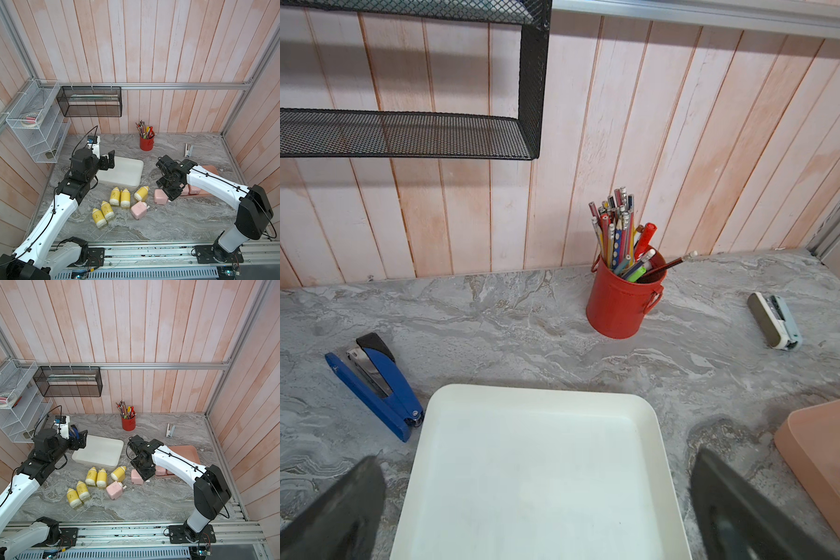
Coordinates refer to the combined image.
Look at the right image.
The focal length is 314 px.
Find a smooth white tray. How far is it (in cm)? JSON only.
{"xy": [533, 427], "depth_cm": 38.2}
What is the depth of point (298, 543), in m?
0.063
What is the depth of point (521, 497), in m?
0.332
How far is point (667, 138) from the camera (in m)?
0.499
